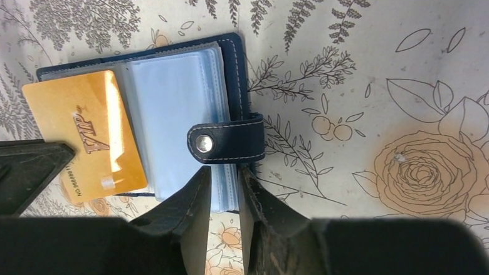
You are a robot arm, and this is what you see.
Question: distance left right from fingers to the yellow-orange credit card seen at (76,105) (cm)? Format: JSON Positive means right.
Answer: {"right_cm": -9.2}

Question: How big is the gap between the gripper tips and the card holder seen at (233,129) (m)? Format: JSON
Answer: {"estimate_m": 0.030}

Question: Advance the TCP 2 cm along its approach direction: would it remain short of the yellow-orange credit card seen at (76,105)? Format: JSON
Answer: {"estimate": true}

